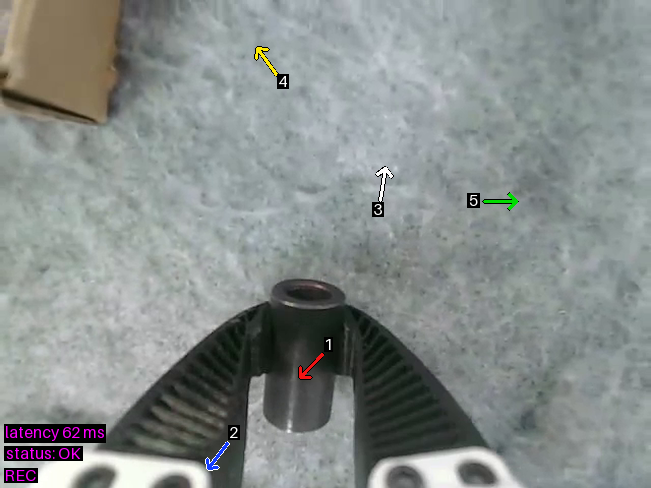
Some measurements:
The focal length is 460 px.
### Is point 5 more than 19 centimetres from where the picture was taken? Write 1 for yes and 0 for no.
0

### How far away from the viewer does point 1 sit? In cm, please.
11.3

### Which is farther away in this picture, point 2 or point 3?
point 3

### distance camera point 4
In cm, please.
12.3

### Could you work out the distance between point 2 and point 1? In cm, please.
4.1

